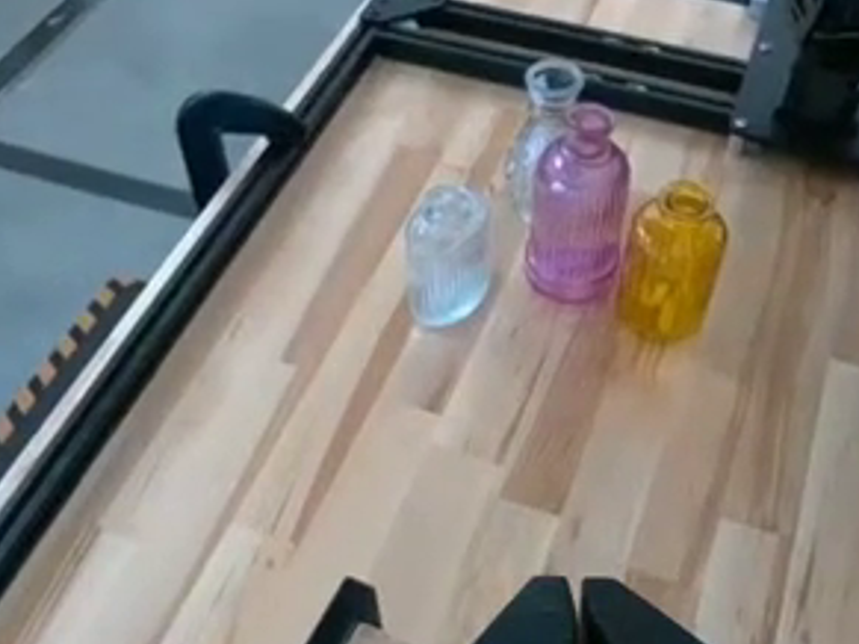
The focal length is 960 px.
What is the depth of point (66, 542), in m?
0.54
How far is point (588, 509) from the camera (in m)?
0.56
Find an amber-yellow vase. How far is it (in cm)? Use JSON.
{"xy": [677, 234], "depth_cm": 58.0}
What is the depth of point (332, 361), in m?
0.62
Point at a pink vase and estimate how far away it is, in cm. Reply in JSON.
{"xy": [571, 258], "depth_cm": 62.6}
